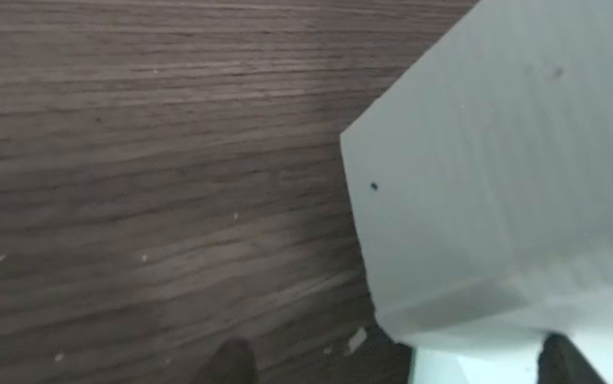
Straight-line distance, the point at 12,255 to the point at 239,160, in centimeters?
About 4.9cm.
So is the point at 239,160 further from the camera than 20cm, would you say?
No.
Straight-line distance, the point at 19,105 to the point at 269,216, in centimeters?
About 6.1cm.
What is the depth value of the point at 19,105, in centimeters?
About 12.1cm.
